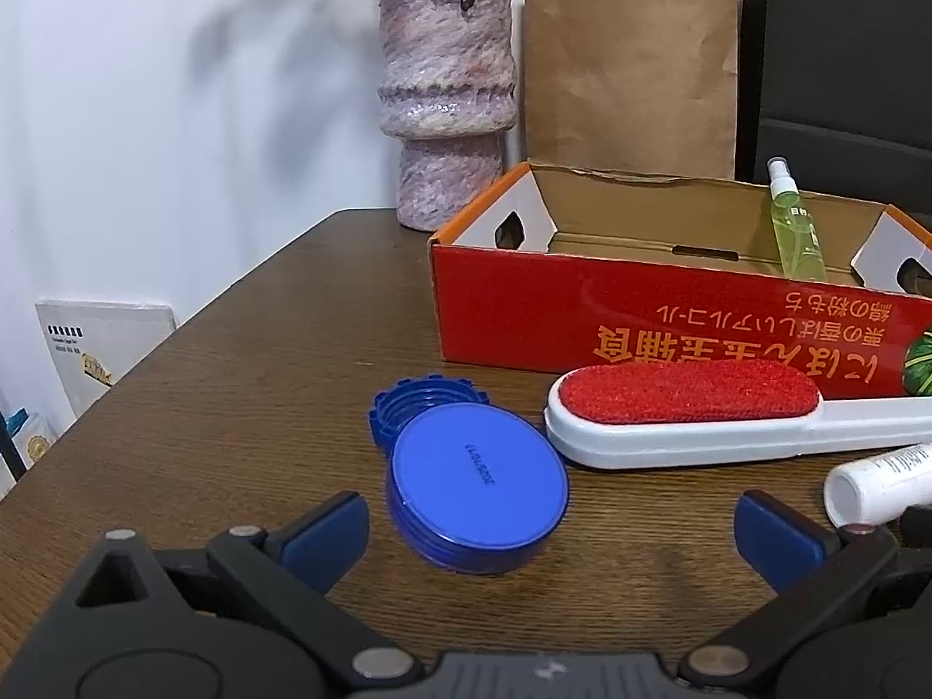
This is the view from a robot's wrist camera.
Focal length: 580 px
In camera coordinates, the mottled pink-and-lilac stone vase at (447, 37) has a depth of 17.0 inches.
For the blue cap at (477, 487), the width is 2.5 inches.
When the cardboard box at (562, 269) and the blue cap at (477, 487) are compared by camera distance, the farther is the cardboard box.
